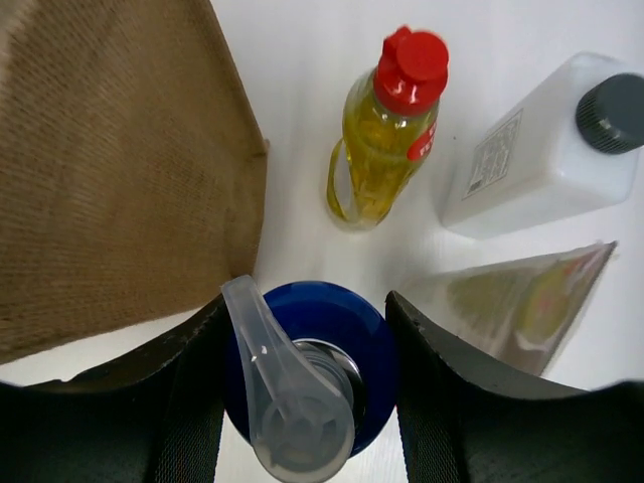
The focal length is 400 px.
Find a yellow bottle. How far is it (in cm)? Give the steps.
Pixel: (383, 146)
Opposite edges: (343, 117), (432, 140)
Span in the image = √((432 - 343)² + (140 - 117)²) = 92 px
Physical span ≈ 4.6 cm
Distance from the camera = focal length × physical span / span in the image = 400 × 4.6 / 92 = 20.0 cm
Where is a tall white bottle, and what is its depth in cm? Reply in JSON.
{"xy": [557, 160], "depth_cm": 19.3}
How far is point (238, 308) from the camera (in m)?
0.097
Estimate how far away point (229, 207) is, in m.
0.268
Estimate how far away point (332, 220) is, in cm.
34.9
